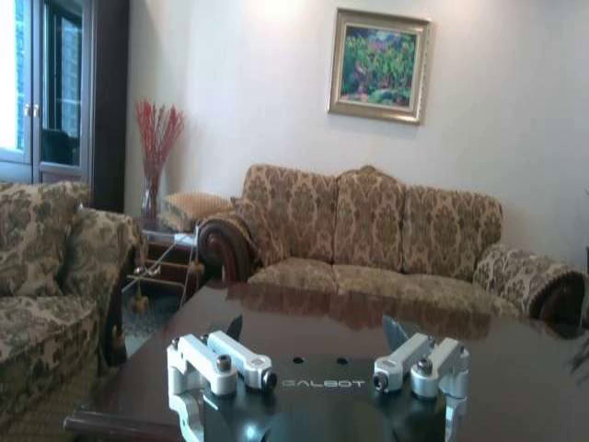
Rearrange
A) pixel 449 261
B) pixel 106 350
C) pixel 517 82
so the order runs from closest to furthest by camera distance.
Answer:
pixel 106 350 → pixel 449 261 → pixel 517 82

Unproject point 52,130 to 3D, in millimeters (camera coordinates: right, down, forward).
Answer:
(-1903, -546, 2335)

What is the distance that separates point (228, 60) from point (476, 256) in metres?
2.35

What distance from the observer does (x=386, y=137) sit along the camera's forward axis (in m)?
2.60

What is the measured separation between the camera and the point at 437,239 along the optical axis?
7.405 ft

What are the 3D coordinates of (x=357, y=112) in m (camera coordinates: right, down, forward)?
(0.528, -0.720, 2.595)

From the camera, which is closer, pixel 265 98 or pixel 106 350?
pixel 106 350

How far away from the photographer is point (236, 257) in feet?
5.86

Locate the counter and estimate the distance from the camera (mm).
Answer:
[368,332], 1015 mm

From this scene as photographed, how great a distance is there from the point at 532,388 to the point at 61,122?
10.034 ft

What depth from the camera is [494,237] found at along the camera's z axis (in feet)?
7.42

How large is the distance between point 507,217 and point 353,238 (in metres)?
1.43

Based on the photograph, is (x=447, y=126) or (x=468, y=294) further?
(x=447, y=126)

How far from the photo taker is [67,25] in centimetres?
227.5

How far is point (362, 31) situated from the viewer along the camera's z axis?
252.4 centimetres

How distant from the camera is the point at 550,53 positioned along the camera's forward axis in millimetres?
2505

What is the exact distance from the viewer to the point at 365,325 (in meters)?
1.08

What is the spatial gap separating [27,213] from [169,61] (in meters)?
1.81
